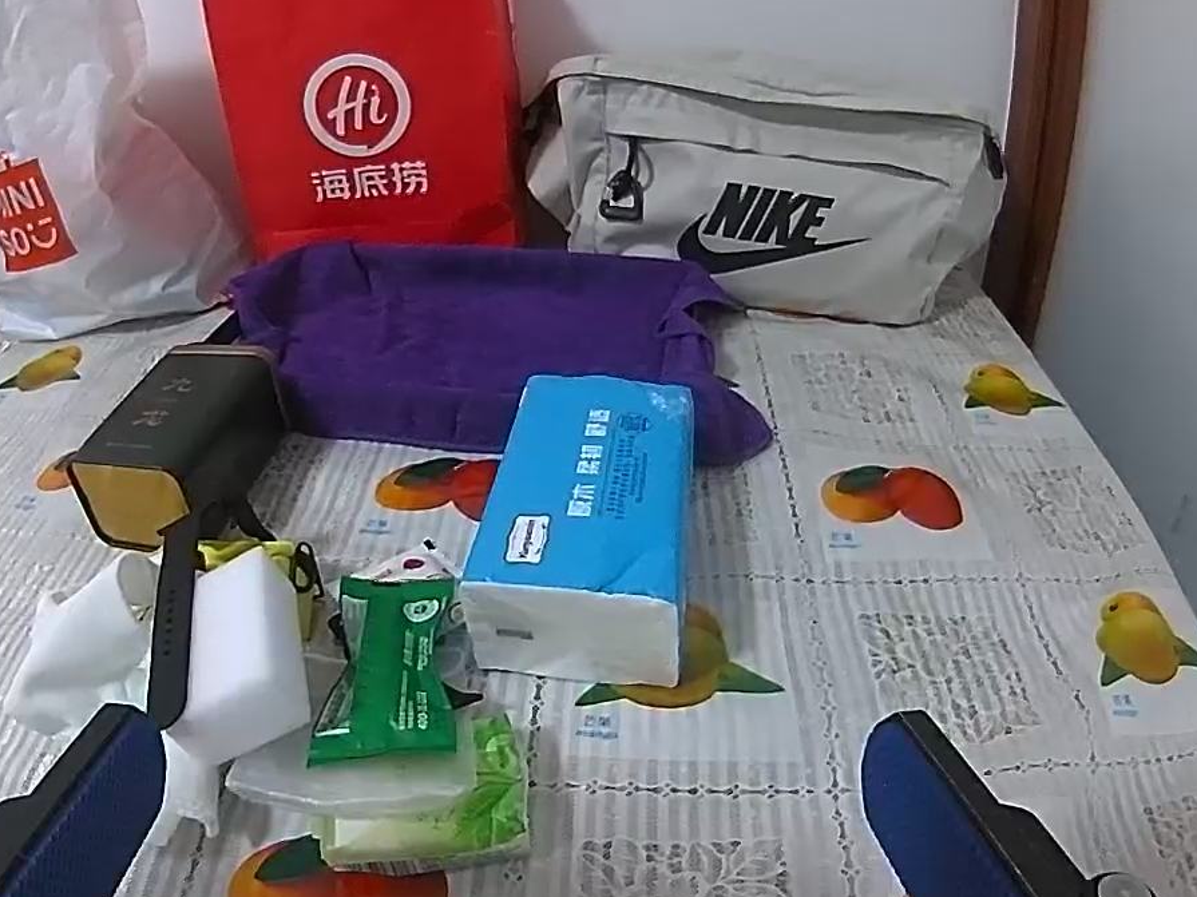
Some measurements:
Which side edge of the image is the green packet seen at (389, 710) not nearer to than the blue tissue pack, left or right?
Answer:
right
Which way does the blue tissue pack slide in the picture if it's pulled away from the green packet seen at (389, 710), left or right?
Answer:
right
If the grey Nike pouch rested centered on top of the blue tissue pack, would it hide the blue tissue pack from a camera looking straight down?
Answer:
yes
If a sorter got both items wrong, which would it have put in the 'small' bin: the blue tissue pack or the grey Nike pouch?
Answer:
the grey Nike pouch
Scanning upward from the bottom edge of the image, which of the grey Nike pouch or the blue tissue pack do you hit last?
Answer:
the grey Nike pouch
